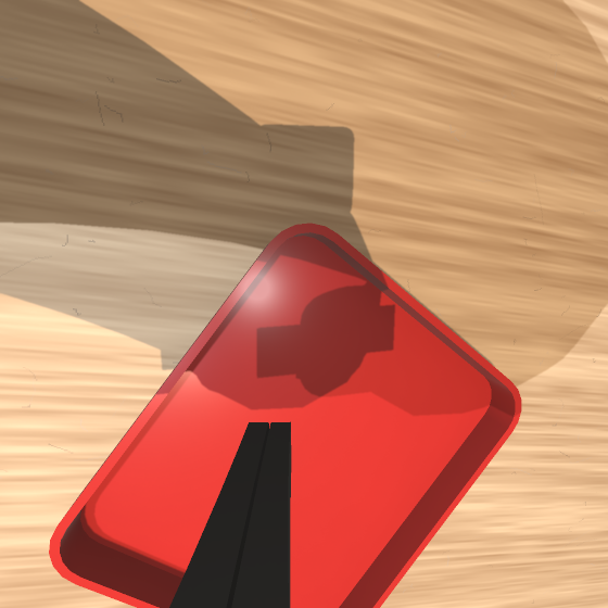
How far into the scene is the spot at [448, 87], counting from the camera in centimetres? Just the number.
13.1
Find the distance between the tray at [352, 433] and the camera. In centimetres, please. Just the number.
14.4
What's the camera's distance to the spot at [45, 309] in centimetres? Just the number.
11.5
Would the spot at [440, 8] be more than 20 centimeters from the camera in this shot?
no
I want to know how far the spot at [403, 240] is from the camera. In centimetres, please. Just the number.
13.8
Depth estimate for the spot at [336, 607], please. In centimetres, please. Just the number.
15.7
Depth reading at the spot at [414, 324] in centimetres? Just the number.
14.1
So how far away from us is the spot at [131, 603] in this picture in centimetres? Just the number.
12.0
